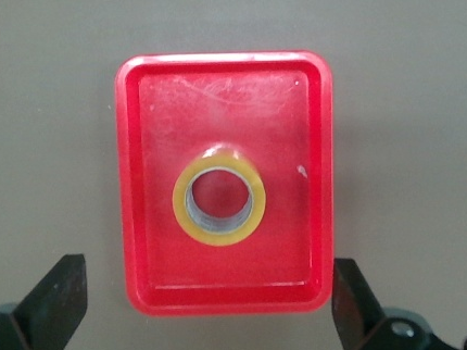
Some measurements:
The tray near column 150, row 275 lies to the gripper's left.
The approach-axis offset between the TCP and the tray is 37.6 centimeters.
